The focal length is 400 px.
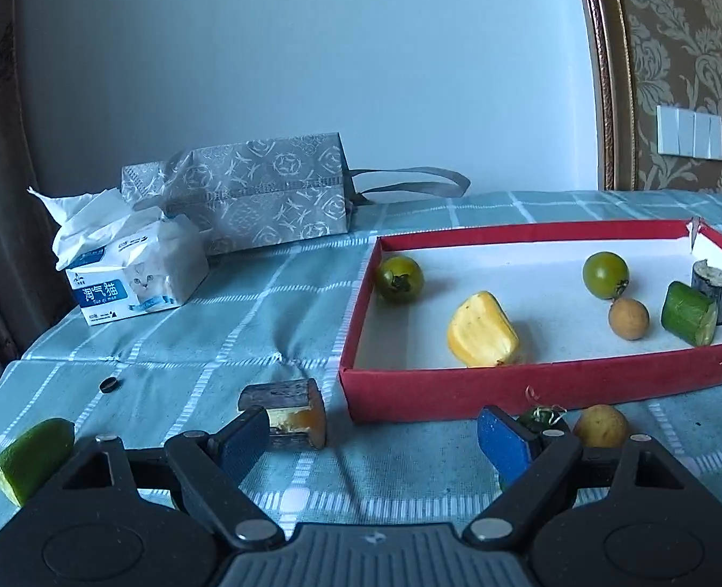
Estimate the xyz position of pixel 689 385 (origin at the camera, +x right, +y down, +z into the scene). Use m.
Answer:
(0.173, 0.046, 0.154)

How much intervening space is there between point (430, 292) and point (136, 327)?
0.271 meters

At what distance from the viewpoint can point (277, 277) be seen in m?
0.385

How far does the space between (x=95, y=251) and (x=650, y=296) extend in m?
0.499

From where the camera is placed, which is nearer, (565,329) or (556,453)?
(556,453)

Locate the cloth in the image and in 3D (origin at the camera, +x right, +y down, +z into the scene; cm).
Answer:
[176, 345], at (-14.8, 4.0, 29.4)

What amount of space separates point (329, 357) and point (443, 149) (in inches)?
22.14

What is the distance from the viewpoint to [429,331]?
0.257 meters

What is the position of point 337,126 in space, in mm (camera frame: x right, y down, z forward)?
(-44, -308, 696)

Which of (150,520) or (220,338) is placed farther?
(220,338)

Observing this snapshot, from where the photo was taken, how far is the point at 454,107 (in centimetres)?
65.6

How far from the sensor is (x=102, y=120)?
2.331ft

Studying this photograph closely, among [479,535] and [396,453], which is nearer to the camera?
[479,535]

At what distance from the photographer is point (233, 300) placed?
359 millimetres

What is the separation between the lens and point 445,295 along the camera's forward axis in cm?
29.7

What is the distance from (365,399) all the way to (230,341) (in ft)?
0.480

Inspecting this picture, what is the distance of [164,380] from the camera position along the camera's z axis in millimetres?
253

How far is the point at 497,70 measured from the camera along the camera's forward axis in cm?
61.3
